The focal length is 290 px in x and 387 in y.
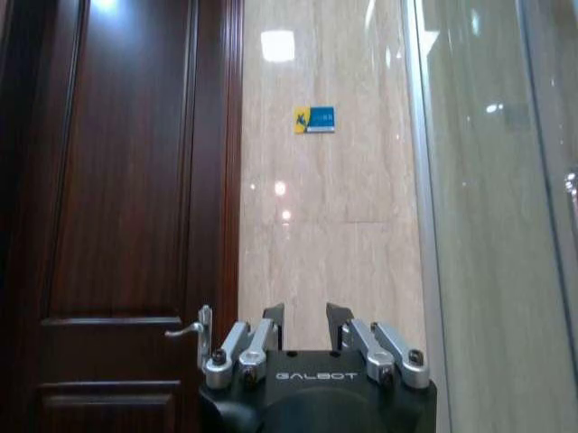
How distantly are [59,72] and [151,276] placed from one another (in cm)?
66.0

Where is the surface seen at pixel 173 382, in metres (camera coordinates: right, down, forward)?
(-0.346, 0.355, 0.847)

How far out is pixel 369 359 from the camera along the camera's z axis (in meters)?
0.13

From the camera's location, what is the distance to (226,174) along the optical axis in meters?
0.84

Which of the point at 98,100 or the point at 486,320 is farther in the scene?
the point at 98,100

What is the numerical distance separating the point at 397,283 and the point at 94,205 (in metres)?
0.96

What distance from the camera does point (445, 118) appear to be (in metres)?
0.84

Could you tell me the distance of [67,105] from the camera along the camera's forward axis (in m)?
1.00

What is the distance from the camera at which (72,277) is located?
2.977 ft

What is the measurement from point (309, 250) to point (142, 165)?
0.60m

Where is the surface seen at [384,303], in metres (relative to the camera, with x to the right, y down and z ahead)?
(0.247, 0.166, 0.785)

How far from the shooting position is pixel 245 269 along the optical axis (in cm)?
80.6

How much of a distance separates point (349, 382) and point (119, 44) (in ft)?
4.07

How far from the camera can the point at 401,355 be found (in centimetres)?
13.6

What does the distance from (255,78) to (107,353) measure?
0.77 meters

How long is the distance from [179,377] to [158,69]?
776mm

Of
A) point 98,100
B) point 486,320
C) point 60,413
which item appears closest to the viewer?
point 486,320

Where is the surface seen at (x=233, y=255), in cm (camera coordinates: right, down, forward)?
(-15.9, 7.0, 78.9)

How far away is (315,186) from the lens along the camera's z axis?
2.770 feet

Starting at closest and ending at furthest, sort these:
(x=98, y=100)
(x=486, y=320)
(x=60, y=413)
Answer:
1. (x=486, y=320)
2. (x=60, y=413)
3. (x=98, y=100)

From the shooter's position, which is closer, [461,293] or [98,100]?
[461,293]

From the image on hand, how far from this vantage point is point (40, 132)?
98.4 centimetres
